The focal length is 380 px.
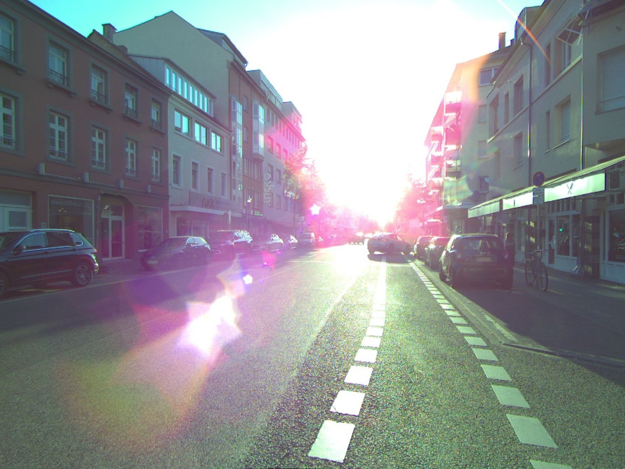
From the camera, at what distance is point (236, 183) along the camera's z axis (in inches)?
1334

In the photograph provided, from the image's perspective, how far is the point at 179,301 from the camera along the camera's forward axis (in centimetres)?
784

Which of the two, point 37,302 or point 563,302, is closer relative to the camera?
point 37,302

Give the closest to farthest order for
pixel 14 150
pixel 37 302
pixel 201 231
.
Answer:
pixel 37 302 → pixel 14 150 → pixel 201 231

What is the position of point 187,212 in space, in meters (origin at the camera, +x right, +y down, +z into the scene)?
(-8.35, -1.45, 25.24)

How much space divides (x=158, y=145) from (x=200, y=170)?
18.0ft

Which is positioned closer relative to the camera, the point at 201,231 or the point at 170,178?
the point at 170,178

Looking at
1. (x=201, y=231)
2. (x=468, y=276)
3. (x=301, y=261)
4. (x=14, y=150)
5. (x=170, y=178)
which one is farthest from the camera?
(x=201, y=231)

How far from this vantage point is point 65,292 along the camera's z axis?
30.3 ft

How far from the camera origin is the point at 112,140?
18974 millimetres

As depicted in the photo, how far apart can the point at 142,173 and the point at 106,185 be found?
10.4 ft

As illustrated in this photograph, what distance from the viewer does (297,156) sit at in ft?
136

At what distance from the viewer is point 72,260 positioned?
10836 millimetres

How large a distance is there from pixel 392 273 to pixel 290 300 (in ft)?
22.5

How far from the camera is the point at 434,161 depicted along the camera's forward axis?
1976 inches

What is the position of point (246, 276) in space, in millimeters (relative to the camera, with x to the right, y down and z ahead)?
(-2105, 1288, 12152)

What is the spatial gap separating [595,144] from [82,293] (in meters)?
14.9

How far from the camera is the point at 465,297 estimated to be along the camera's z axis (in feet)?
31.5

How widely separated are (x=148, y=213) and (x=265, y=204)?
20889mm

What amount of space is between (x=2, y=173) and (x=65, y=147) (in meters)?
3.28

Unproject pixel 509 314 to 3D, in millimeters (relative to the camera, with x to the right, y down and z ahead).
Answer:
(3787, 1491, 7646)

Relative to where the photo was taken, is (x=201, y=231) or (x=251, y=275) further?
(x=201, y=231)

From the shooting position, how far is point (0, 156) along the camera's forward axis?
13137 millimetres
